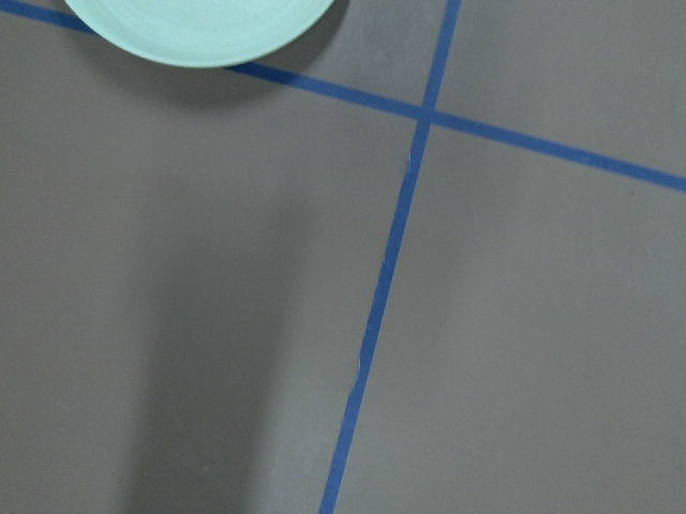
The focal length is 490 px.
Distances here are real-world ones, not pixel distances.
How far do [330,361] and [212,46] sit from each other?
247 mm

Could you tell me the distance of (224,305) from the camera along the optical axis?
367mm

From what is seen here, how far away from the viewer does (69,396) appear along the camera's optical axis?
1.180ft

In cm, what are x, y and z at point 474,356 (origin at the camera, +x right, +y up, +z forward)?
(9.9, -7.6, 37.2)

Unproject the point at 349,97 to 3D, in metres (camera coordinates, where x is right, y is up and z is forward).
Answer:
(0.005, 0.119, 0.375)

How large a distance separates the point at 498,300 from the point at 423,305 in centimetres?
5.7

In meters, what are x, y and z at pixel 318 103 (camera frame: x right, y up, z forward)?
(-0.018, 0.115, 0.374)

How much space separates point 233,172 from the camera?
1.213ft

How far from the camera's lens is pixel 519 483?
1.214 feet

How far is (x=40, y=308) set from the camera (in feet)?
1.19

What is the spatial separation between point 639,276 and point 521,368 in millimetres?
116

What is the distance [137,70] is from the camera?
1.210ft

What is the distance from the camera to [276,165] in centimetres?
37.1

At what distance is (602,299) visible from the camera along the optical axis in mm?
378

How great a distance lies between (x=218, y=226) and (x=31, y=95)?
169 millimetres

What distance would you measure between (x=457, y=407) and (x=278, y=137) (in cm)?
24.3

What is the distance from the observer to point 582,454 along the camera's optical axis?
0.37 meters
